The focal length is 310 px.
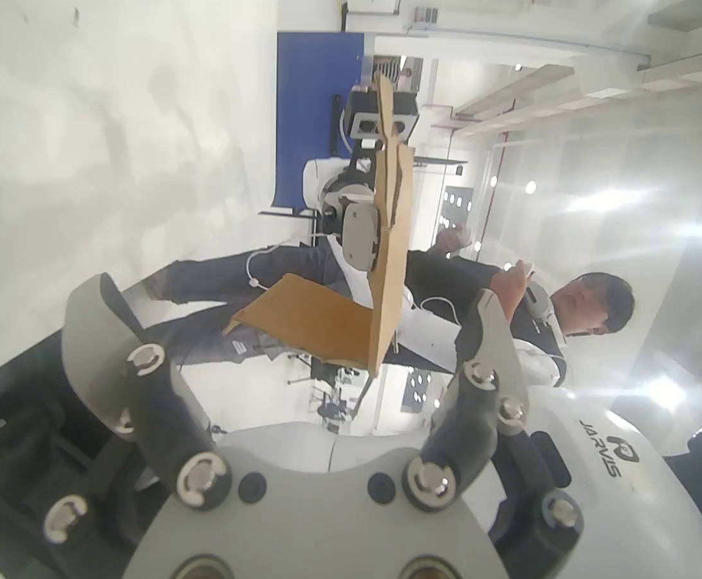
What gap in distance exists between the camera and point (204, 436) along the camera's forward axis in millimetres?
70

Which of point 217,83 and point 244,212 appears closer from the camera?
point 217,83

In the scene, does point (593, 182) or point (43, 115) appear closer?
point (43, 115)

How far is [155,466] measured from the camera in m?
0.062

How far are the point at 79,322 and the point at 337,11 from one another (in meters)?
6.553

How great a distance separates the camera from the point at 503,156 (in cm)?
698.9

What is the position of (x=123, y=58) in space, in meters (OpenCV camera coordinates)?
(-0.188, -0.192, 0.218)

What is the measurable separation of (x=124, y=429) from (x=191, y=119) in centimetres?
37.5

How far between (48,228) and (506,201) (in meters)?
7.718

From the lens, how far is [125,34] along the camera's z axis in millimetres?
215

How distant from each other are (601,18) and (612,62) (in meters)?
0.676

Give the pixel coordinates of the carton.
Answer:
(391,228)

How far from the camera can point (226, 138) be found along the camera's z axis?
42.8cm

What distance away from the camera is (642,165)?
4396 mm

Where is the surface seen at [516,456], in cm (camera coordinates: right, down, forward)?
(4.2, 4.3, 8.2)

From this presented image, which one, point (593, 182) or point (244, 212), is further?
point (593, 182)

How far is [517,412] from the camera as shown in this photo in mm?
85

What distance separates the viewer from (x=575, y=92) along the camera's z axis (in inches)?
197.86
